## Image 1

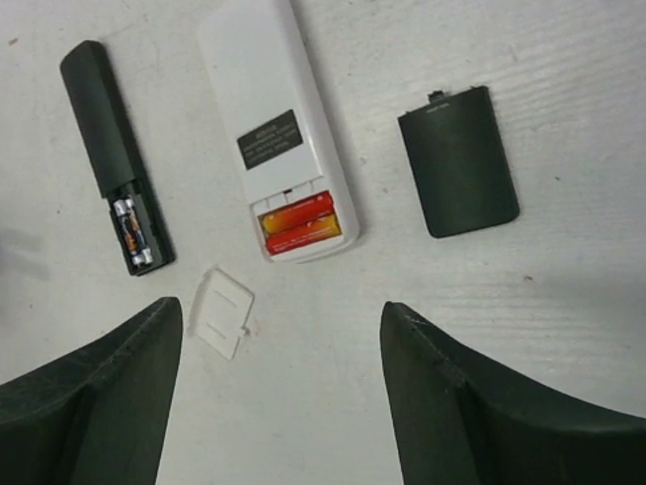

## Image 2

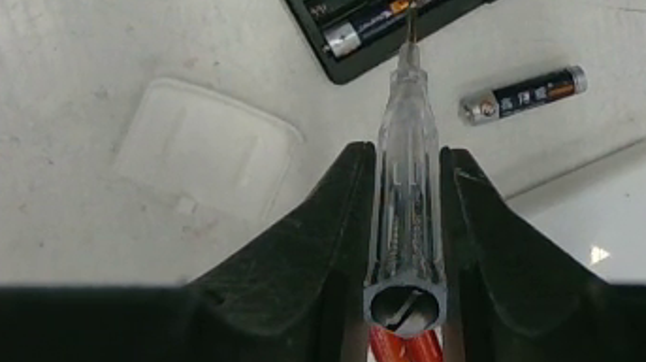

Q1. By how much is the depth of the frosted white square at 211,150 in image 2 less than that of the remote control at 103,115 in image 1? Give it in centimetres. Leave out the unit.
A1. 9.7

